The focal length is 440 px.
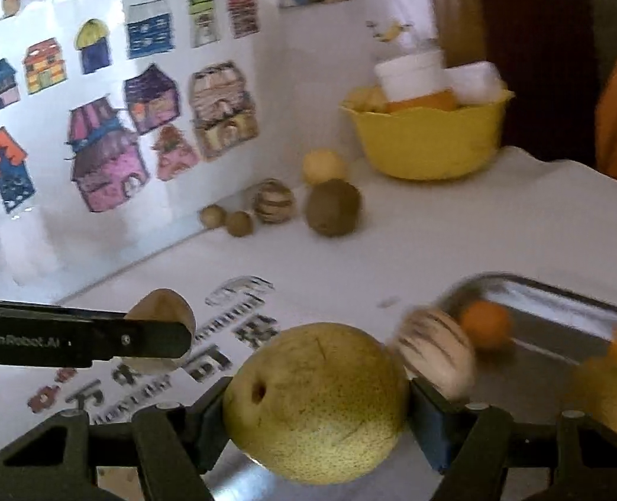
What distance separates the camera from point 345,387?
11.5 cm

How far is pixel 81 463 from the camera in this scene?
0.064 m

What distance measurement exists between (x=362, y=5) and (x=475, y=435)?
0.624 m

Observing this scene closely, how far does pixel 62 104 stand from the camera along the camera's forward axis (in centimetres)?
37.2

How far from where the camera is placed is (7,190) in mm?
363

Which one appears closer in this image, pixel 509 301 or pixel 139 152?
pixel 509 301

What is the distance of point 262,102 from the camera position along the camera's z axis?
515mm

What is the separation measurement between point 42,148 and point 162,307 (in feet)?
0.866

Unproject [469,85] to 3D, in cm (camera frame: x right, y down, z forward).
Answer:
(19.3, -20.4, 49.1)

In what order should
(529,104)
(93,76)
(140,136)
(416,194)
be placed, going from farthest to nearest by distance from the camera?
(529,104) → (416,194) → (140,136) → (93,76)

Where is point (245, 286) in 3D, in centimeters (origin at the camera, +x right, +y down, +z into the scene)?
(-5.7, 3.2, 39.8)

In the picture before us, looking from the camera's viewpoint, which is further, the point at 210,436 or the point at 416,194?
the point at 416,194

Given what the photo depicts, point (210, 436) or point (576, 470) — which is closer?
point (576, 470)

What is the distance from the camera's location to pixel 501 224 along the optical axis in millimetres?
409

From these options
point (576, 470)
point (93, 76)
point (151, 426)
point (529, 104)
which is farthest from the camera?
point (529, 104)

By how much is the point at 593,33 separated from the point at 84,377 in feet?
2.753

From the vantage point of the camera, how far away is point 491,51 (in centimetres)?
54.7

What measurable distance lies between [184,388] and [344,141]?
1.413 ft

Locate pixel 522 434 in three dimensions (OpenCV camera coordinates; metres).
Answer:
(0.047, 0.040, 0.083)

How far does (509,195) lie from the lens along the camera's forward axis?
0.459 m

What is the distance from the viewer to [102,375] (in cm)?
31.7

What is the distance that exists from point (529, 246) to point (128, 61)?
0.427 m

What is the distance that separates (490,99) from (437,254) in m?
0.246
